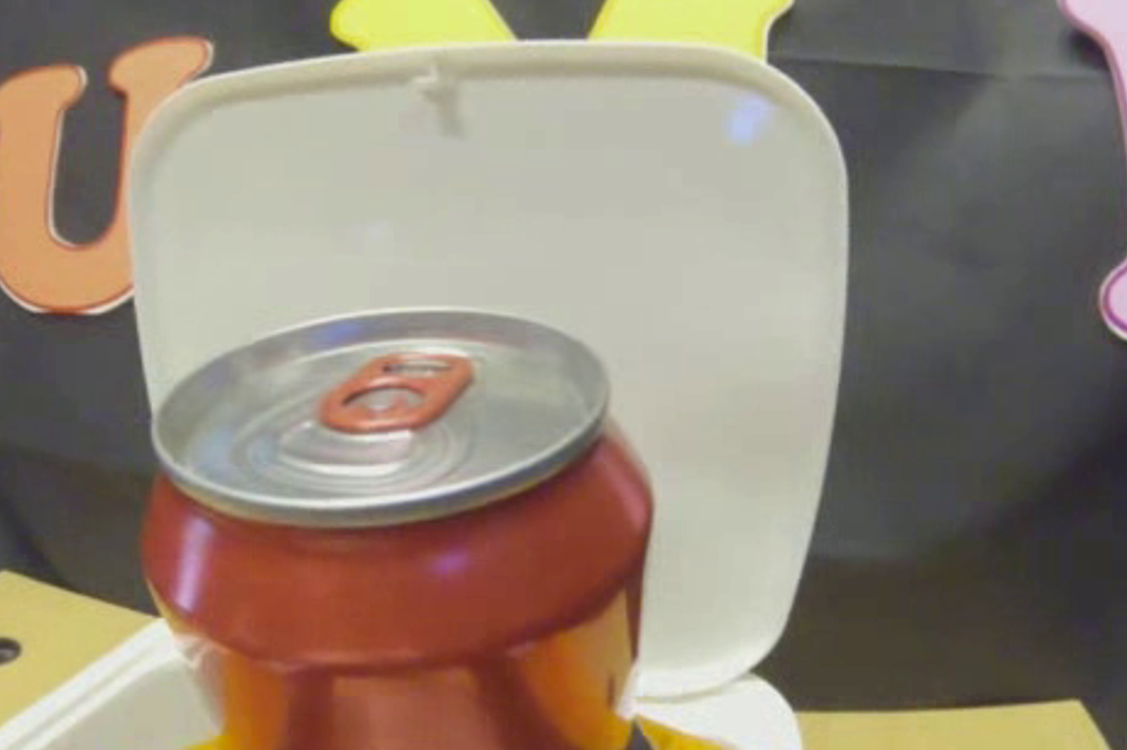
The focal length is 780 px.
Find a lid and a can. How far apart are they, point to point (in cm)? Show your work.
Lid: at (387, 416), depth ≈ 8.8 cm
Can: at (399, 519), depth ≈ 7.5 cm
Gap in the image plane ≈ 1.1 cm
Depth gap = 8.8 − 7.5 = 1.3 cm
Total distance = √(gap in the image plane² + depth gap²) = √(1.1² + 1.3²) = 1.7 cm
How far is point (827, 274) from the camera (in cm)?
15.8
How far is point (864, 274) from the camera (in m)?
0.46
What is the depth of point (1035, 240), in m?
0.41
